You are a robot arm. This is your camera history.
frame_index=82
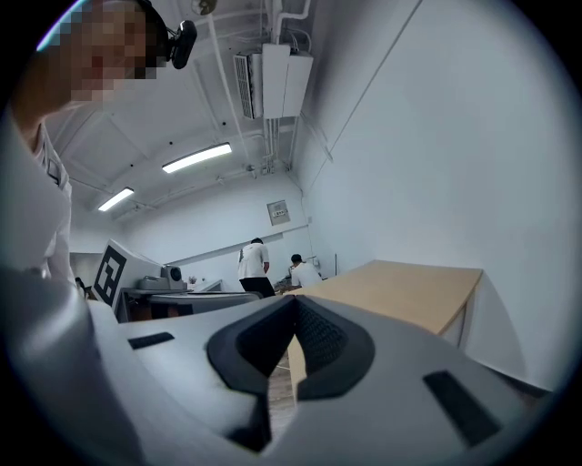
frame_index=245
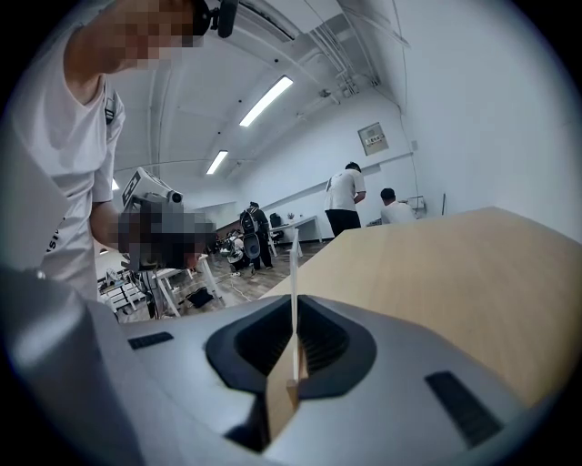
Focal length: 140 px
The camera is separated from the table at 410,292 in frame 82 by 0.56 m.
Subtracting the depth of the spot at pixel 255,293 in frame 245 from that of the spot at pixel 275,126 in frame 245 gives 0.97 m.
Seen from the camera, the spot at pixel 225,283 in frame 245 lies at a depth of 2.67 m.
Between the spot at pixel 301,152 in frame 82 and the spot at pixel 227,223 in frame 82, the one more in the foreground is the spot at pixel 301,152 in frame 82.
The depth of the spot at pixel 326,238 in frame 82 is 2.59 m.
